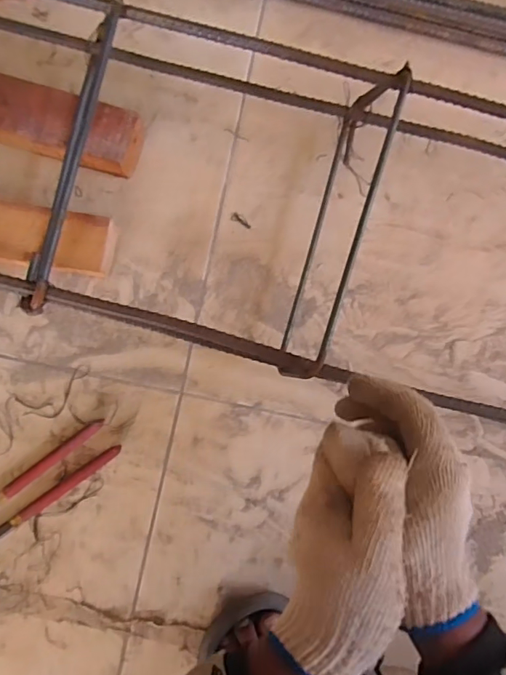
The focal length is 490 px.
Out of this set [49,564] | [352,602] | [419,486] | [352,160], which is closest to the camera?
[352,602]

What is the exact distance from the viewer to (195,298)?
54.0cm

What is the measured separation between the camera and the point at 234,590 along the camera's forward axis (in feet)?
1.637

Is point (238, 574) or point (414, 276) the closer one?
point (238, 574)

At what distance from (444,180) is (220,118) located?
0.876 ft

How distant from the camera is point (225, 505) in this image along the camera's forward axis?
0.517 metres

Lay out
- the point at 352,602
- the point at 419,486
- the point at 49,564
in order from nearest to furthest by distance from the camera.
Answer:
the point at 352,602
the point at 419,486
the point at 49,564

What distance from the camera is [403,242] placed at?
0.559m

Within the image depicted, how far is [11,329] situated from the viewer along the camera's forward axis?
0.522m

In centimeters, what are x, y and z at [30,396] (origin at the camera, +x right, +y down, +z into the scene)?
(-24.1, 6.4, 51.7)

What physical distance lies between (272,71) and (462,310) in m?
0.348

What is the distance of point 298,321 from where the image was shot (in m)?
0.539

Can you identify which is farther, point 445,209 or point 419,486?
point 445,209

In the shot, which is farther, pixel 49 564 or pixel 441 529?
pixel 49 564

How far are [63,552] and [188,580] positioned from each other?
13.5 cm

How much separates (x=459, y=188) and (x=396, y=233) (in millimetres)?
90

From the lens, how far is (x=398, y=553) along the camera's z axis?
282mm

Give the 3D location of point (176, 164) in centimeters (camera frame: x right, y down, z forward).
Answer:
(-8.8, -19.7, 55.1)

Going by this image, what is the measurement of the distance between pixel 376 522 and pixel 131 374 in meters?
0.326

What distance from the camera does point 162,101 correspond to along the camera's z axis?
1.822 ft

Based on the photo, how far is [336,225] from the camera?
0.556 m

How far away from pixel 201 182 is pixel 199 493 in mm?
345

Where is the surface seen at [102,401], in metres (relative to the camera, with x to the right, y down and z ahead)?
(-0.163, 0.070, 0.520)
